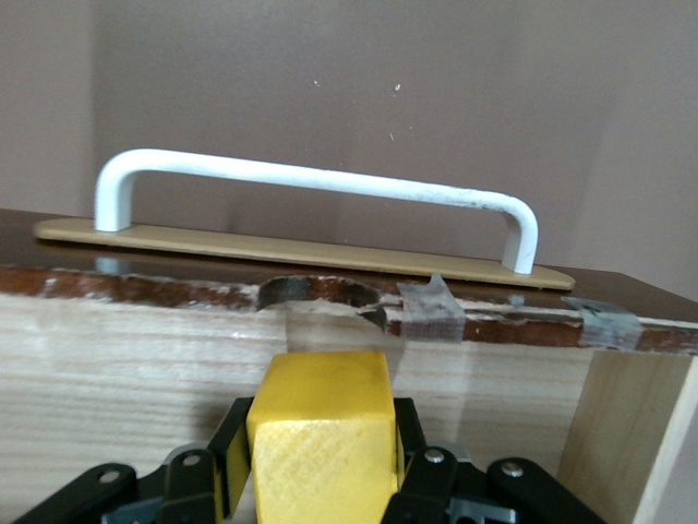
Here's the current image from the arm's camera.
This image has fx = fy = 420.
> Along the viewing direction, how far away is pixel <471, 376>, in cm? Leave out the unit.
21.4
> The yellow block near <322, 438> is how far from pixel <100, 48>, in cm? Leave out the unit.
26.7
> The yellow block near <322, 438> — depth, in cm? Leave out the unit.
13.6
